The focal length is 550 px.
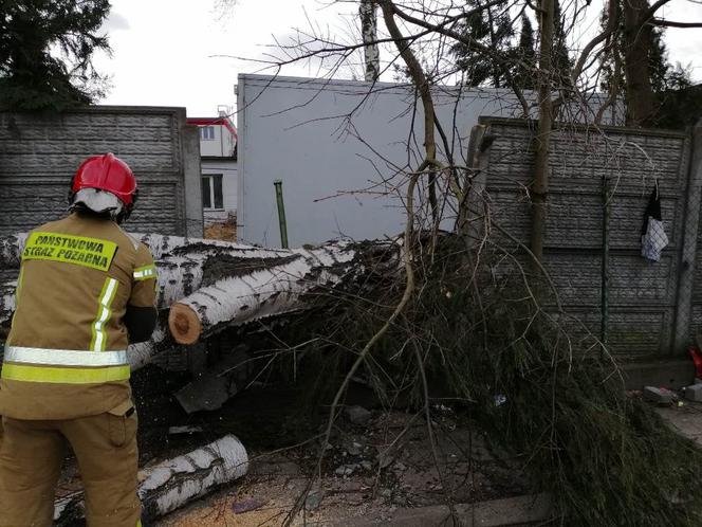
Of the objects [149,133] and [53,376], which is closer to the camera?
[53,376]

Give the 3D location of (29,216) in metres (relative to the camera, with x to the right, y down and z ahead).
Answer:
(-2.50, -0.37, 4.30)

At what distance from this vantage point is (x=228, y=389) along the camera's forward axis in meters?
3.87

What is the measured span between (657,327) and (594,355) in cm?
258

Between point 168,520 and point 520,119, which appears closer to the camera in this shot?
point 168,520

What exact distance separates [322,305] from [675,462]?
2.13 meters

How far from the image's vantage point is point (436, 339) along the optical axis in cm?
300

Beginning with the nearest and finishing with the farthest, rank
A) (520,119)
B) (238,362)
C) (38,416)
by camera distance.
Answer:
(38,416) < (238,362) < (520,119)

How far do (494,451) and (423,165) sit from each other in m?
1.88

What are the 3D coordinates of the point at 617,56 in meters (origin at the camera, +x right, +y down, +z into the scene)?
(2.96, -2.29, 6.13)

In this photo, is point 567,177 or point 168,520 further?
point 567,177

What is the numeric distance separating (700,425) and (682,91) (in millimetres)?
4755

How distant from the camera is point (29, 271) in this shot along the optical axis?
2.15 meters

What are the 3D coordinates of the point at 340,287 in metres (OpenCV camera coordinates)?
(-0.07, 0.15, 3.58)

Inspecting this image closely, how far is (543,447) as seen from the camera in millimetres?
2830

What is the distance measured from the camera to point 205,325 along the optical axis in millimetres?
2764

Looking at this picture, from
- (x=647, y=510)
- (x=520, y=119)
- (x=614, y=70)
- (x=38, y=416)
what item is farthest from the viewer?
(x=614, y=70)

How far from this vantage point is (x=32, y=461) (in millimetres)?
2105

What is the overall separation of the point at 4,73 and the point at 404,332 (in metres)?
3.56

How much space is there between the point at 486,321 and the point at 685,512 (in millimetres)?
1345

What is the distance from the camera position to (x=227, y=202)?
635 inches

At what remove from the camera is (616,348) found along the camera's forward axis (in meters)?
5.09

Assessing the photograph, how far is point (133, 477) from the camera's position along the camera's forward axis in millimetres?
2221
